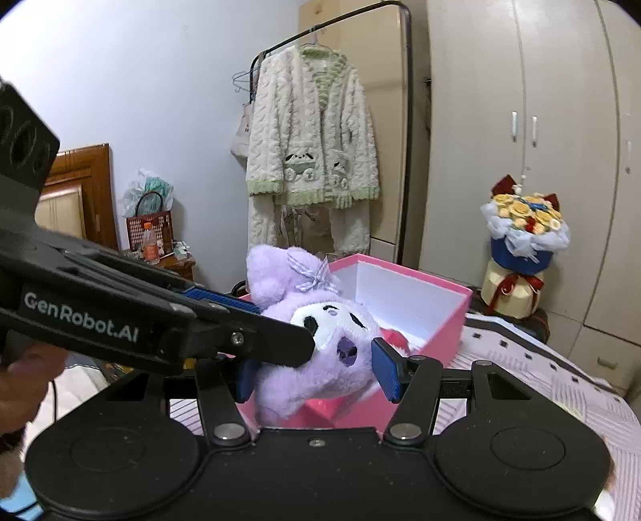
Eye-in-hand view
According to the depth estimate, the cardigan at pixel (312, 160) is 105.3 centimetres from the camera.
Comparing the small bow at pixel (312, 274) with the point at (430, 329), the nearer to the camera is the small bow at pixel (312, 274).
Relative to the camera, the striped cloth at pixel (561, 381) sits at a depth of 34.6 centimetres.
